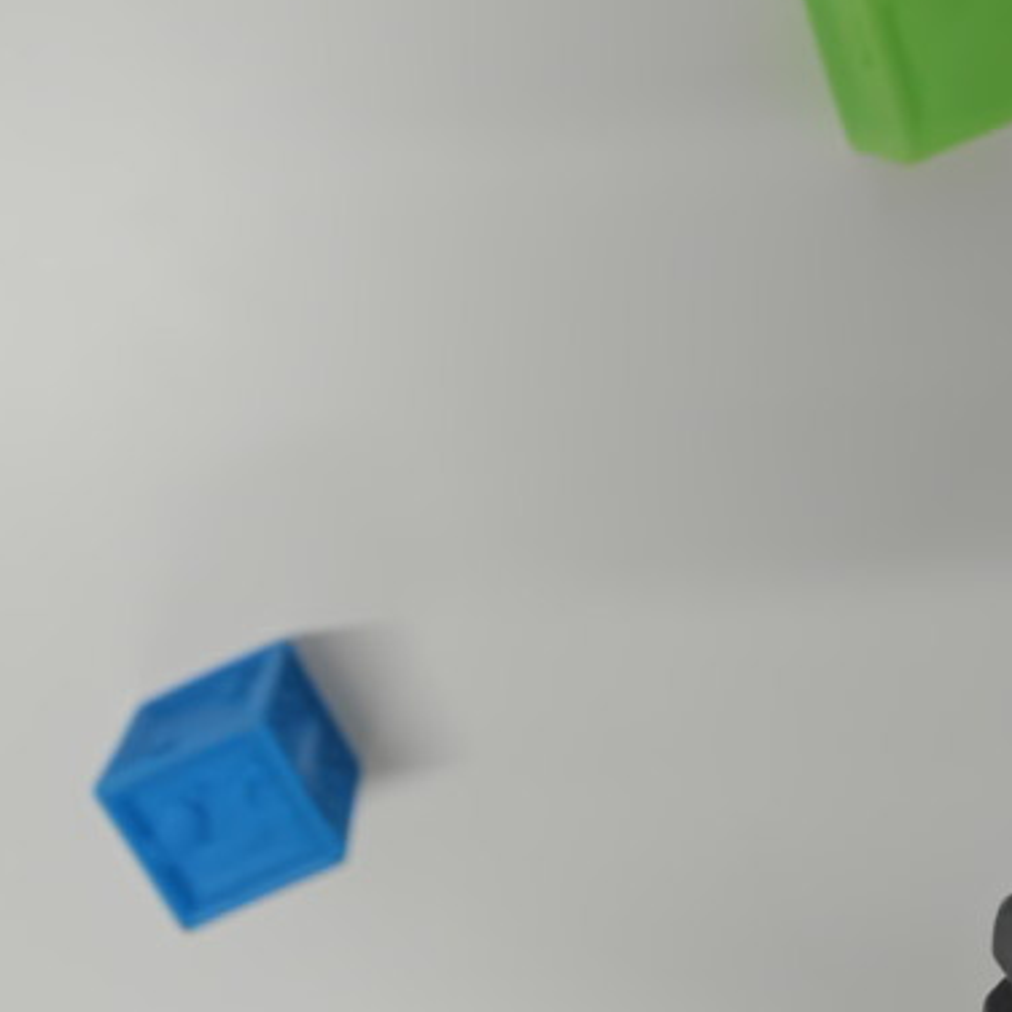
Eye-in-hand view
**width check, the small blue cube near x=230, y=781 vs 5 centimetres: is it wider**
Yes.

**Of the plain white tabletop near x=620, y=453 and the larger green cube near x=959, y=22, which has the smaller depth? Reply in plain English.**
The plain white tabletop near x=620, y=453 and the larger green cube near x=959, y=22 differ in depth, and the closer of them is the larger green cube.

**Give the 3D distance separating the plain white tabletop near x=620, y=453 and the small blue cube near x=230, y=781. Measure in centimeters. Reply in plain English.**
Between the plain white tabletop near x=620, y=453 and the small blue cube near x=230, y=781, the distance is 14.7 centimetres.

